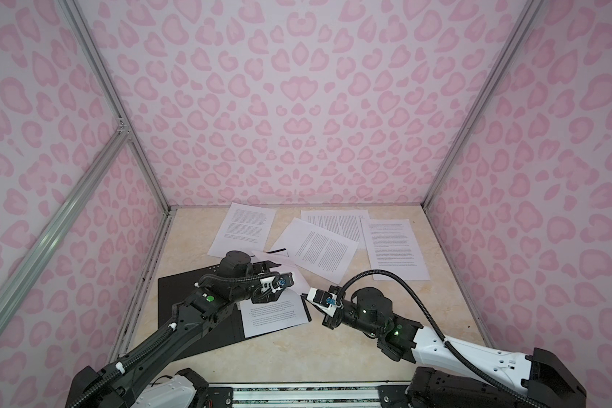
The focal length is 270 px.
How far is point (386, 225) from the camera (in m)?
1.16
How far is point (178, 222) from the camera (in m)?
1.19
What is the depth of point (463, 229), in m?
1.04
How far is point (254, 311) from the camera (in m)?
0.92
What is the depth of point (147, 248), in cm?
113.1
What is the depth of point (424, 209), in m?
1.25
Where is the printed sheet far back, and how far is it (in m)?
(355, 222), 1.175 m
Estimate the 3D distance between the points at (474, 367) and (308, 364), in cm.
46.5
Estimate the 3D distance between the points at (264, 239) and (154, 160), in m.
0.54
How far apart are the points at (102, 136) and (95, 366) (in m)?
0.70
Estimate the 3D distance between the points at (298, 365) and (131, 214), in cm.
79.9
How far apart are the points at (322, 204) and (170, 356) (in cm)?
93.6
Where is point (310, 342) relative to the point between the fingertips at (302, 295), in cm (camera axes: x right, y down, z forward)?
3.4, 17.7, 12.5
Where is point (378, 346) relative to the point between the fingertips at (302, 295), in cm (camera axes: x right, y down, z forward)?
16.0, 8.2, -12.6
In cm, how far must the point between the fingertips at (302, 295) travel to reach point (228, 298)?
22.1
